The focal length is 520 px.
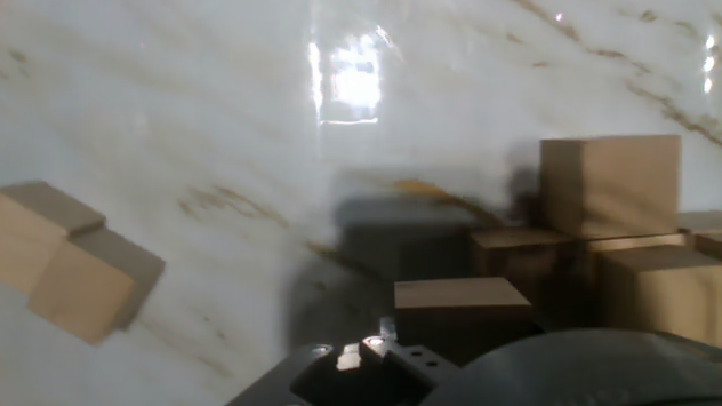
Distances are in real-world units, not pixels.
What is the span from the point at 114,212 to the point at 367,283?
178mm

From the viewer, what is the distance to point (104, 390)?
1.211 feet

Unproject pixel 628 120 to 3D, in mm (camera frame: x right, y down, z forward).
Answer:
(182, -56, 350)

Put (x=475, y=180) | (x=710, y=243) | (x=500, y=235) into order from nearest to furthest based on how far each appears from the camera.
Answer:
(x=710, y=243) < (x=500, y=235) < (x=475, y=180)

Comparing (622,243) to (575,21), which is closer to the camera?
(622,243)

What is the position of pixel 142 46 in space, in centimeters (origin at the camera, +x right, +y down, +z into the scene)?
(-14.1, -10.1, 33.8)

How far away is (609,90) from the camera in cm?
34.7

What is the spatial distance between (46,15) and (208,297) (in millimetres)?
210

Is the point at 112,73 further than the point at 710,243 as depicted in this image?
Yes

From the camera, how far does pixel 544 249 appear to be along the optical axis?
11.82 inches

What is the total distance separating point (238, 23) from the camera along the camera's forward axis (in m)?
0.337

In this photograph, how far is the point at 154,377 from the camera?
36.9cm

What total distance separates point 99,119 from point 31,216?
0.077 meters

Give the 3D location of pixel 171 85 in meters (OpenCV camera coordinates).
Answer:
(-0.124, -0.077, 0.342)

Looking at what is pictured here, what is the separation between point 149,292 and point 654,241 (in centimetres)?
32.3

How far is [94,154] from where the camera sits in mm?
347

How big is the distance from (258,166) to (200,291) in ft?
0.316

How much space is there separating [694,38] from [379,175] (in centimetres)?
22.9

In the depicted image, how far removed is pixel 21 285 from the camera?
12.19 inches

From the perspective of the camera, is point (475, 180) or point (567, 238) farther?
point (475, 180)

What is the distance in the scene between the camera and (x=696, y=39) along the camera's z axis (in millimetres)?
343

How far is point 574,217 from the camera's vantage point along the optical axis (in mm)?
303

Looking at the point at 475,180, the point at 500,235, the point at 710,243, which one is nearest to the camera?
the point at 710,243
